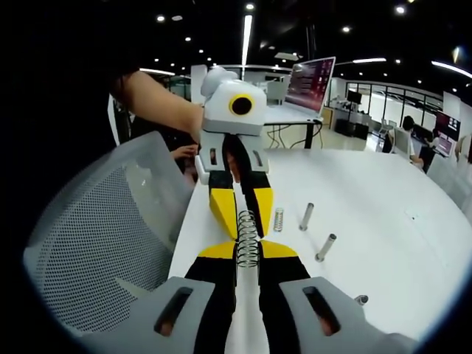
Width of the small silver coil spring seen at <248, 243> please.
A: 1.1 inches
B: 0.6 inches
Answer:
B: 0.6 inches
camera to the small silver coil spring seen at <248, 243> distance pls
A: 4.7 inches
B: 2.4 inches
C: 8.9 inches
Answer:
A: 4.7 inches
